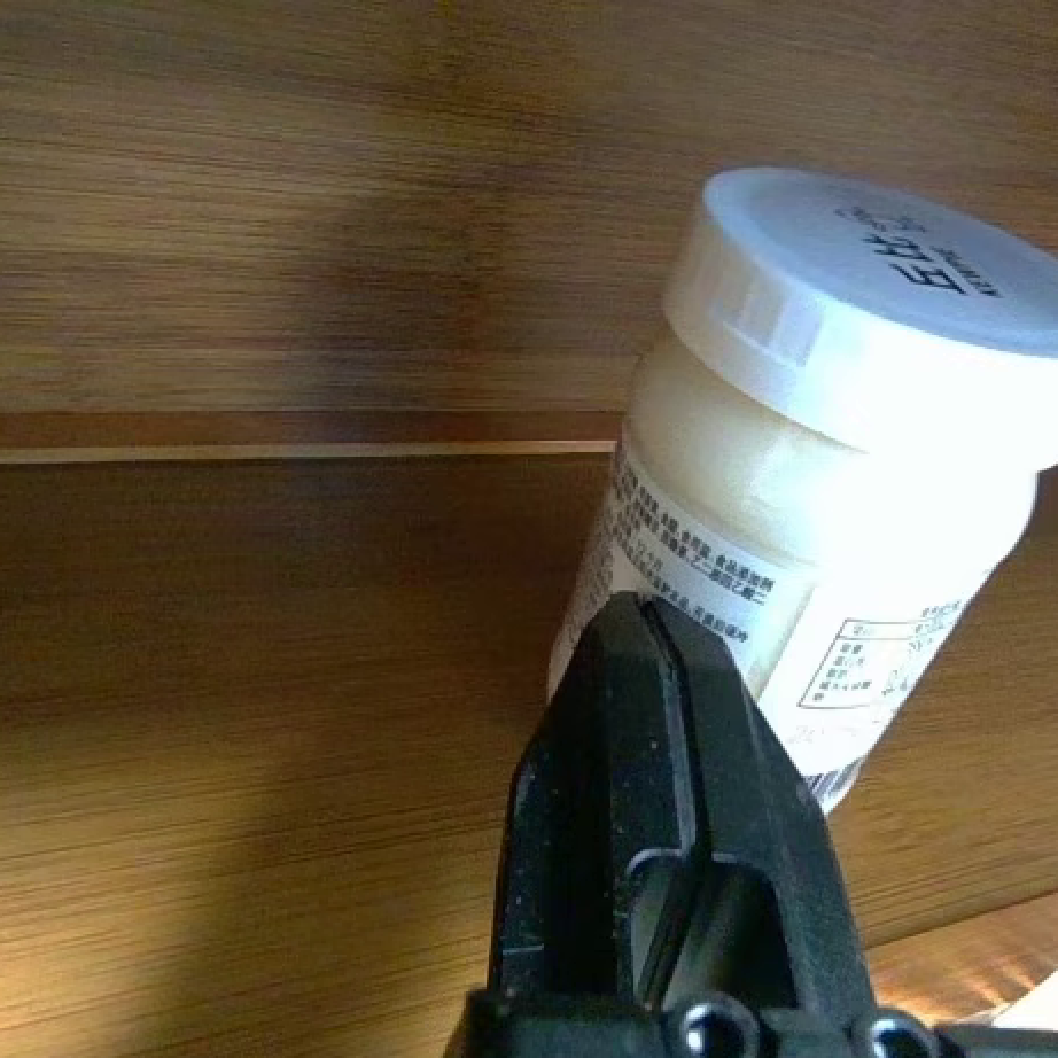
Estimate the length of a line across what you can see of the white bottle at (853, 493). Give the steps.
Real span ~ 5.6 cm
Endpoints: (631, 397), (1002, 558)
Span in the image = sqrt((1002 - 631)**2 + (558 - 397)**2) = 404 px
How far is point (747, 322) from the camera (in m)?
0.108
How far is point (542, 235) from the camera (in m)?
0.226
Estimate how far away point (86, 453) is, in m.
0.224
